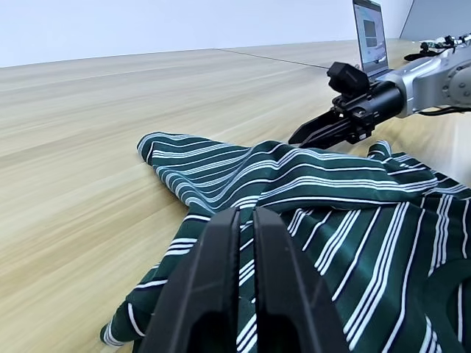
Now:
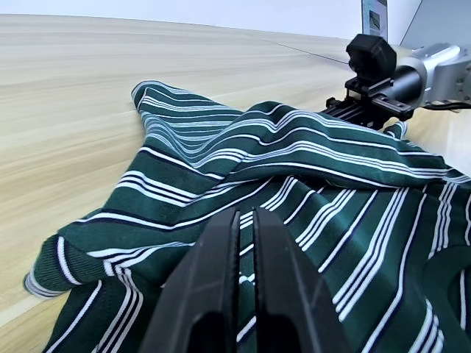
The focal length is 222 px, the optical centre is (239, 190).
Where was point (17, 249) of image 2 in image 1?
[83, 308]
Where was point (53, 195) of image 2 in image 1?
[103, 254]
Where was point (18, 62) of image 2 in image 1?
[47, 120]
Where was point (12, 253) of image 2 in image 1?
[80, 312]
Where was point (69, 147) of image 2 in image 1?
[108, 204]
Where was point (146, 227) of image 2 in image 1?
hidden
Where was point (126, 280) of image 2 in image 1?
hidden
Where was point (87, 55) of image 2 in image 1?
[106, 103]
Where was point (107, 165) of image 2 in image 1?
[142, 219]
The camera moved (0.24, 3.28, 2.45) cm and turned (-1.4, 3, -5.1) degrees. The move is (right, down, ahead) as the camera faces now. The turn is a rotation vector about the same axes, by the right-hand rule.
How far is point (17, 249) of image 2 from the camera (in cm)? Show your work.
Match in image 1: (83, 308)
Lens distortion: small
Corrected for the turn = (83, 308) rotated by (1.4, -3, 5.1) degrees = (57, 291)
Parallax in y = 291 - 249 = 42 px
Pixels from centre = 291 - 190 = 101 px
Depth = (focal length * move down - pixels from centre * move ahead) / parallax = (222 * 3.28 - 101 * 2.45) / 42 = (728.16 - 247.45) / 42 = 480.71 / 42 = 11.4 cm
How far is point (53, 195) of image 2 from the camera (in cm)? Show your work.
Match in image 1: (103, 254)
Lens distortion: small
Corrected for the turn = (103, 254) rotated by (1.4, -3, 5.1) degrees = (82, 237)
Parallax in y = 237 - 195 = 42 px
Pixels from centre = 237 - 190 = 47 px
Depth = (focal length * move down - pixels from centre * move ahead) / parallax = (222 * 3.28 - 47 * 2.45) / 42 = (728.16 - 115.15) / 42 = 613.01 / 42 = 14.6 cm
